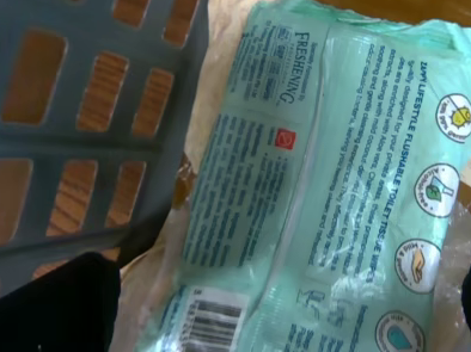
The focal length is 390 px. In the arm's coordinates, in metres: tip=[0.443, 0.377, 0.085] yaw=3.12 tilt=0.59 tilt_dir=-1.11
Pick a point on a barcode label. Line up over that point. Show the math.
Barcode label: at (215, 314)
Where the gripper would land: (288, 270)
Offset right in the image ~ -0.020 m
Offset up in the image ~ -0.011 m
Image right, in the arm's axes = (cos(yaw), sin(yaw)) = (cos(3.12), sin(3.12)) = (-1.000, 0.022)
Image up, in the arm's axes = (-sin(yaw), cos(yaw)) = (-0.022, -1.000)
Move = offset right * image right + offset up * image up = -0.020 * (-1.000, 0.022) + (-0.011) * (-0.022, -1.000) = (0.020, 0.011) m
Goal = tip + move = (0.443, 0.377) + (0.020, 0.011) = (0.463, 0.388) m
Distance to move = sqrt(0.020**2 + 0.011**2) = 0.023 m
Lined up already (within 0.02 m)? 0.023 >= 0.02, so no
